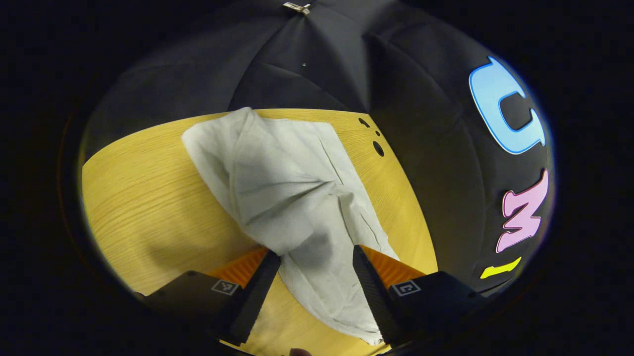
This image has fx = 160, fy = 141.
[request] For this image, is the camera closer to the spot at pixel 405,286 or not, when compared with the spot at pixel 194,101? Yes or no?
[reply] yes
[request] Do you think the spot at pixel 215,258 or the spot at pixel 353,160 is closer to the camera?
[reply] The spot at pixel 215,258 is nearer.
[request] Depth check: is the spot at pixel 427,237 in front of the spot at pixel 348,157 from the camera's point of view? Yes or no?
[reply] no
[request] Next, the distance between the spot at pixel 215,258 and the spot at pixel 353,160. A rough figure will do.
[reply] approx 29 cm
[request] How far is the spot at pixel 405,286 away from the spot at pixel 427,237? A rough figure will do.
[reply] It's about 57 cm.
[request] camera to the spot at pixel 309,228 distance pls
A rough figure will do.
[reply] The spot at pixel 309,228 sits about 17 cm away.
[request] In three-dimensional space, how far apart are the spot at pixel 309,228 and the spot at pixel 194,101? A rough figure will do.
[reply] My estimate is 58 cm.
